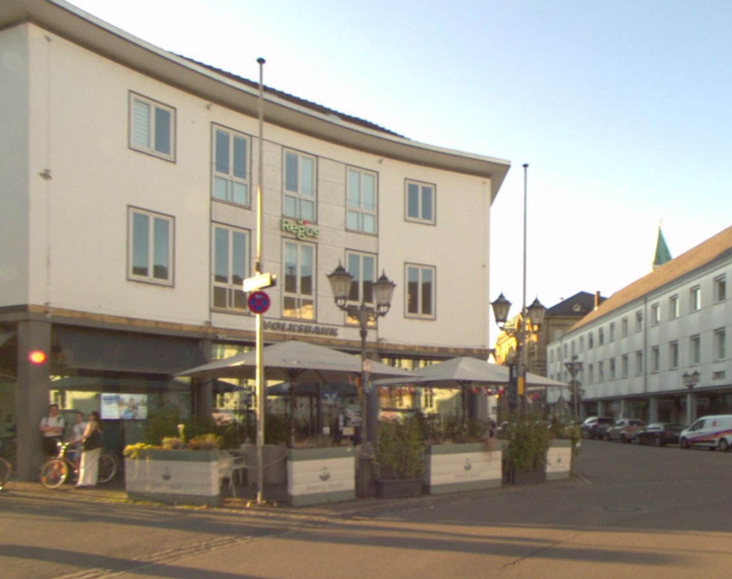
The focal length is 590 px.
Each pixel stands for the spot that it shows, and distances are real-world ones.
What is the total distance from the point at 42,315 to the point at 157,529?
814 centimetres

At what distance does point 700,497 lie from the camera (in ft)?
35.4

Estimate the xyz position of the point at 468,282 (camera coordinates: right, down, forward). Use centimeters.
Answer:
(399, -16, 2272)

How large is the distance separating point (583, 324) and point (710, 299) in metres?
32.5

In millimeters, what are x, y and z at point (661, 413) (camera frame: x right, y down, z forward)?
(27255, 11208, 51073)

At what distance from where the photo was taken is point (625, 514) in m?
8.84

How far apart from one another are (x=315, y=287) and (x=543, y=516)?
12.5 metres

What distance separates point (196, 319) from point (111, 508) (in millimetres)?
7501

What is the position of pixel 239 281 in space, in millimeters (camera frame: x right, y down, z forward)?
(-4591, -111, 22734)

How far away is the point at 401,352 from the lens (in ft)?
69.2

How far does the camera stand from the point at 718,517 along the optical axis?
8.50 metres

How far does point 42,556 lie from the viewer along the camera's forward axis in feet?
22.5

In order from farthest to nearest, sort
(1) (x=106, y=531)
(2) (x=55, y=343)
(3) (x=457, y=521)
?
(2) (x=55, y=343)
(3) (x=457, y=521)
(1) (x=106, y=531)

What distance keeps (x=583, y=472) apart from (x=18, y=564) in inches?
577

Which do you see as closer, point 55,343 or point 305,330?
point 55,343

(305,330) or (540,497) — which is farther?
(305,330)

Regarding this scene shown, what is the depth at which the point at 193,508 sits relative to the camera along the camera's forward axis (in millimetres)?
9974

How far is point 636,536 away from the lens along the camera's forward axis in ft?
23.8

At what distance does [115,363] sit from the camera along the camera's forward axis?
15.2m

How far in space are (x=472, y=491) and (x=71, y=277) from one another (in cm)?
1108

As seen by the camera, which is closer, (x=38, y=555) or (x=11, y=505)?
(x=38, y=555)

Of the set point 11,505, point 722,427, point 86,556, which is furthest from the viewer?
point 722,427

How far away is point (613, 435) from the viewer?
3770cm
